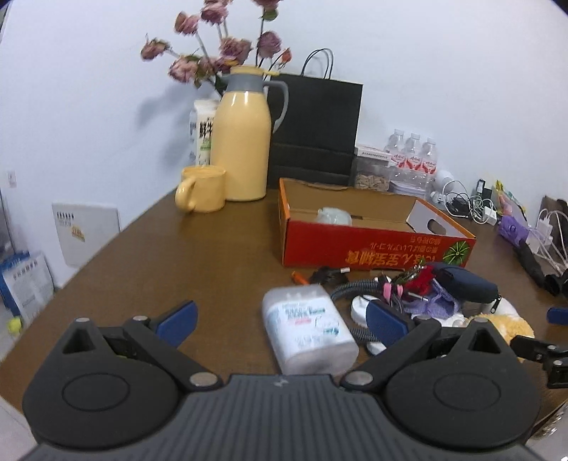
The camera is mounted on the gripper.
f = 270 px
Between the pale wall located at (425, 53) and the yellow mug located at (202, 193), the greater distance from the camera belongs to the pale wall.
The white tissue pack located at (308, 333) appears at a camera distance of 0.204 metres.
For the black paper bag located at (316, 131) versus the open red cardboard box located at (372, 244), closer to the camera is the open red cardboard box.
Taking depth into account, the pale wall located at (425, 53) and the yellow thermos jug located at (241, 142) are 0.699 metres apart.
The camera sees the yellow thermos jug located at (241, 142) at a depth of 0.541 metres.
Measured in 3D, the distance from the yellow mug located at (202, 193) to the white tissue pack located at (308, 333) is 0.382 metres.
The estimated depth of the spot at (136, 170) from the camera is 0.823 metres.
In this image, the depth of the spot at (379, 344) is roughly 0.228 metres.
